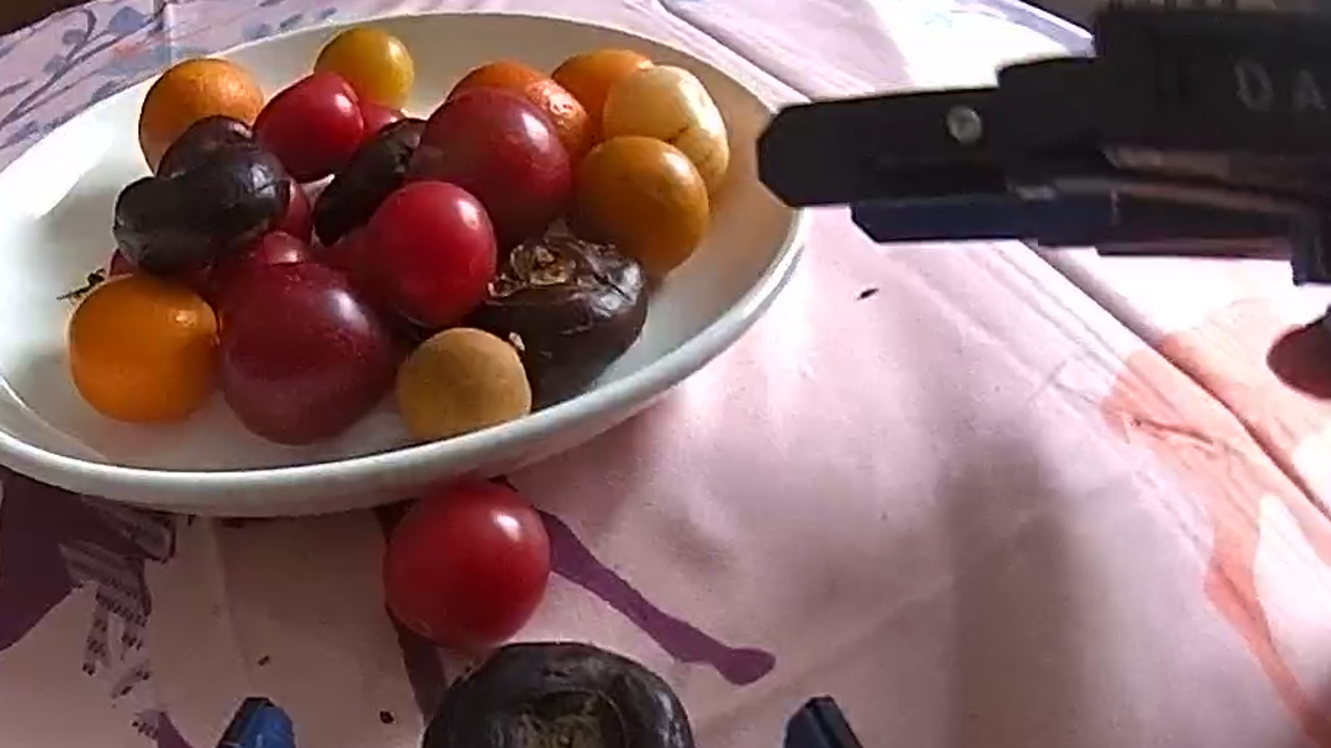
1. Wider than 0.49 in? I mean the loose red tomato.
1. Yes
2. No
1.
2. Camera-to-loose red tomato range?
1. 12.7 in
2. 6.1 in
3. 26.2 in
2.
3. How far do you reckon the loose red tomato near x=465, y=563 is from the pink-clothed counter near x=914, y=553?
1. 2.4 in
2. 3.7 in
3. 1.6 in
2.
